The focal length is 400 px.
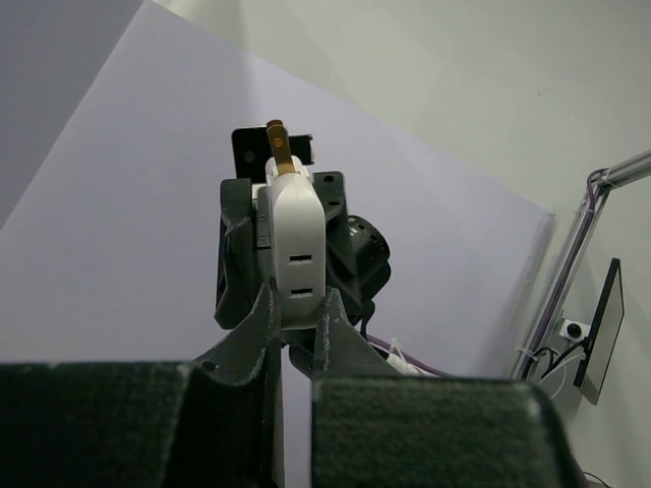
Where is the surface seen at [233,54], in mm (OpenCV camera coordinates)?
(-192, -408, 840)

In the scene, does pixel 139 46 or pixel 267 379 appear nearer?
pixel 267 379

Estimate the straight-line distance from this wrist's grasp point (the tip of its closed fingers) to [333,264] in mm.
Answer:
85

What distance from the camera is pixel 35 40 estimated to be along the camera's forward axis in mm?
665

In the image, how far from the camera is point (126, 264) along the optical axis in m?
0.771

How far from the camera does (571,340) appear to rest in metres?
0.694

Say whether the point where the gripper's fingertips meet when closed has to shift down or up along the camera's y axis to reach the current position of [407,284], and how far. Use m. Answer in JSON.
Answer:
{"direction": "down", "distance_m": 0.058}

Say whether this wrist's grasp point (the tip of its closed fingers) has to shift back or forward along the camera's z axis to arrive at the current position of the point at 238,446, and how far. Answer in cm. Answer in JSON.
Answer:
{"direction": "back", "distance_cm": 9.9}

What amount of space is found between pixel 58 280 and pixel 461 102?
94.6 cm

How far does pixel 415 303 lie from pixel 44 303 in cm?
72.1

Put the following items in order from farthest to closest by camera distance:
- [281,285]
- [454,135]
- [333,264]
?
1. [454,135]
2. [333,264]
3. [281,285]

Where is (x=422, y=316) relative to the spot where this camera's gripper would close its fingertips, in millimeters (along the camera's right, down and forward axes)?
(202, 122, 641)

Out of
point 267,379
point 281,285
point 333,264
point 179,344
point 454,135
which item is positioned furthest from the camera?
point 454,135

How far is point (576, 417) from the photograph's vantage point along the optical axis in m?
0.825

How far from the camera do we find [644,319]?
34.25 inches

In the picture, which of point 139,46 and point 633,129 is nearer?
point 139,46

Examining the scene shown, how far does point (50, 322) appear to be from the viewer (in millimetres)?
753

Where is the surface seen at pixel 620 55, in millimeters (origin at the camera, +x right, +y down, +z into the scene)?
(737, -475, 979)

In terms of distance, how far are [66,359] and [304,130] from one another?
2.103ft

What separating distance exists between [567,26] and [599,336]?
30.69 inches

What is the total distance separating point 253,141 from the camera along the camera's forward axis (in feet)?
0.967

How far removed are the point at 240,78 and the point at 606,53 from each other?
89.8cm

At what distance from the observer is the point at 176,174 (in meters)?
0.797

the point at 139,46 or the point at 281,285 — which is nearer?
the point at 281,285

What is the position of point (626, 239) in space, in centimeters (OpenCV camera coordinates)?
(68.9, -1.6, 89.8)

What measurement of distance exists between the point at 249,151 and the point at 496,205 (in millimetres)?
672

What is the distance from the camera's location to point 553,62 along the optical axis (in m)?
0.965
